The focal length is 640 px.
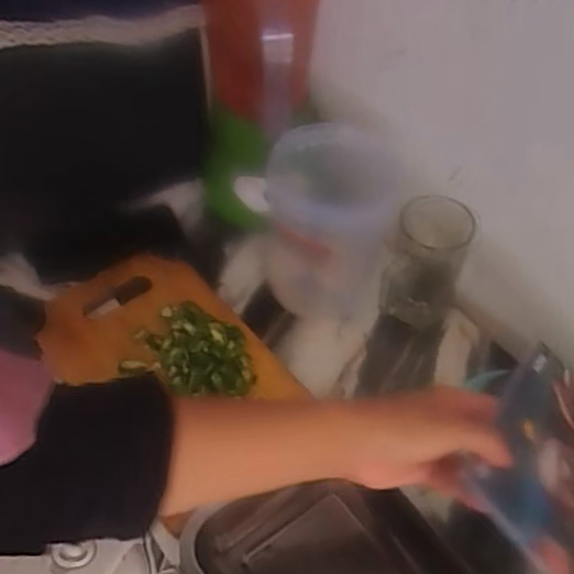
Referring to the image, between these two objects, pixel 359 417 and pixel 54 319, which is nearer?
pixel 359 417

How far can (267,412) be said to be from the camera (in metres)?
0.40

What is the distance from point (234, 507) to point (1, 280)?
0.38 meters

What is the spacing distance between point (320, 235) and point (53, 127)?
365 mm

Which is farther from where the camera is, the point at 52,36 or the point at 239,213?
the point at 239,213

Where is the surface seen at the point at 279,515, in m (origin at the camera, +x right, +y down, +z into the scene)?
(-0.006, 0.195, 0.542)

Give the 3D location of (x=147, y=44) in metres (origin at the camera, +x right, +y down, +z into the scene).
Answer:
(-0.143, -0.250, 0.669)

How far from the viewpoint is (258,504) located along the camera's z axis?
529 mm

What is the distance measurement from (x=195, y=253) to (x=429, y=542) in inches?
16.16

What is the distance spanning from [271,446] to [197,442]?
4.7 centimetres

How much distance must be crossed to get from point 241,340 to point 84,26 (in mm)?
343

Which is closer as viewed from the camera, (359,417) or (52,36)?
(359,417)

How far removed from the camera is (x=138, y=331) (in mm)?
639

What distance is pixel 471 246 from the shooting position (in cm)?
63.0

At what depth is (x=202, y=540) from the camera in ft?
1.63

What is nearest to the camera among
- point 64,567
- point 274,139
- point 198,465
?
point 198,465

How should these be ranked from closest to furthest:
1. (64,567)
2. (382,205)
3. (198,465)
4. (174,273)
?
(198,465), (382,205), (174,273), (64,567)

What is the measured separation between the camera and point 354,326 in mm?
671

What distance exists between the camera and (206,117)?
71.6 centimetres

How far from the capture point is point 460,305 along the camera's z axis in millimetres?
661

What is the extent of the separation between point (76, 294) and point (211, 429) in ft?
1.18

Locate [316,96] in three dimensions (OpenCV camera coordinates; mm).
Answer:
(34, -218, 731)

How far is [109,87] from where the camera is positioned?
709 mm
